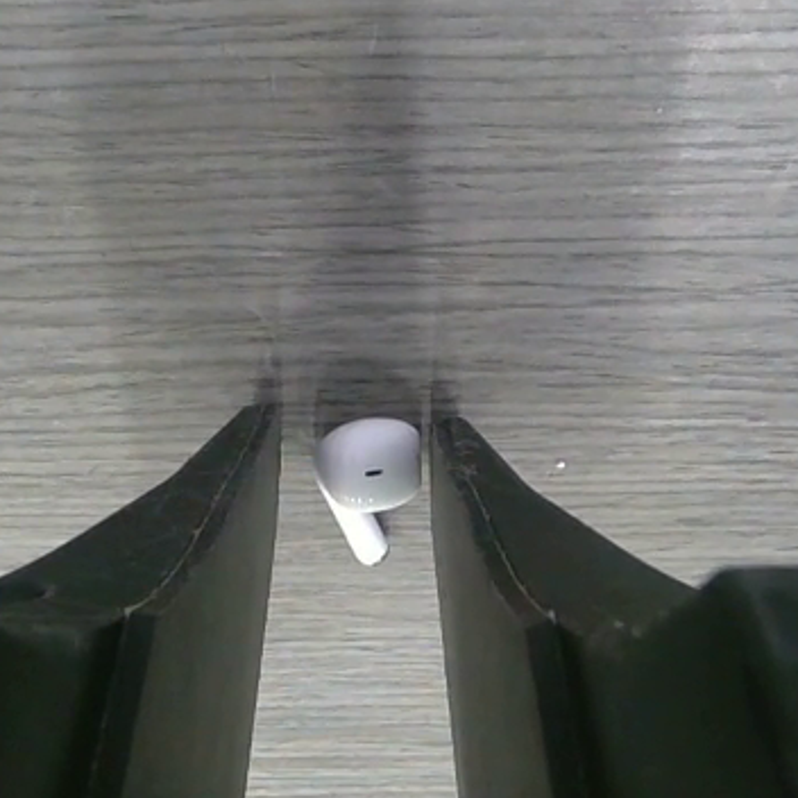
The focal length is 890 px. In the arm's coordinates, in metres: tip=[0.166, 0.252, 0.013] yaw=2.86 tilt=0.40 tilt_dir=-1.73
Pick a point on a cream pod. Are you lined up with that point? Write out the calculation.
Cream pod: at (368, 459)
Going straight down, the gripper lands at: (351, 441)
Gap right in the image ≈ 0.003 m
Gap up in the image ≈ 0.002 m
Image right, in the arm's axes = (cos(yaw), sin(yaw)) = (cos(2.86), sin(2.86)) = (-0.961, 0.278)
Image up, in the arm's axes = (-sin(yaw), cos(yaw)) = (-0.278, -0.961)
Move = gap right × image right + gap up × image up = 0.003 × (-0.961, 0.278) + 0.002 × (-0.278, -0.961) = (-0.003, -0.001) m
New position = tip + move = (0.166, 0.252) + (-0.003, -0.001) = (0.163, 0.251) m
Distance to move = √((-0.003)² + (-0.001)²) = 0.003 m
Lined up (within 0.02 m)? 0.003 < 0.02, so yes
